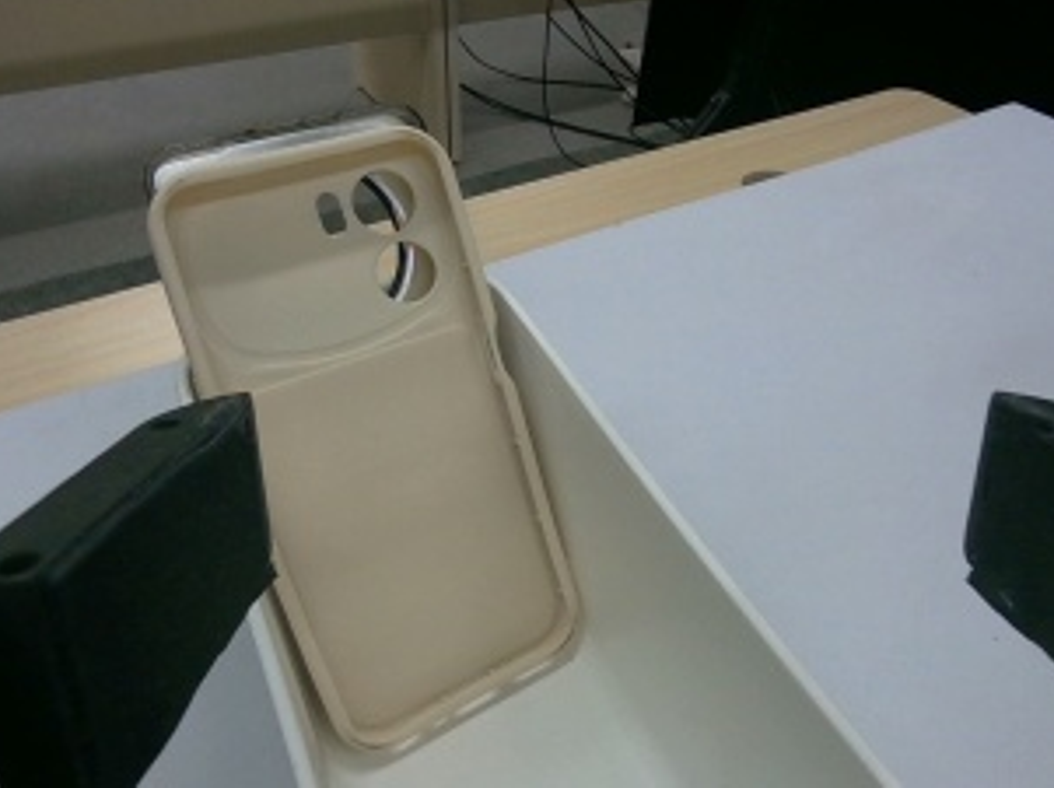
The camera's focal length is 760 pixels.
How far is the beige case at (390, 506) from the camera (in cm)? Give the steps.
Real size ≈ 17.5 cm
Opposite edges: (283, 141), (453, 719)
Size in pixels = √((453 - 283)² + (719 - 141)²) = 602 px
Distance = focal length · real size / size in pixels = 760 · 17.5 / 602 = 22.1 cm
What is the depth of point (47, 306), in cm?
141.6
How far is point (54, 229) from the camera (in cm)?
160.1
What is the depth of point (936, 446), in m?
0.329
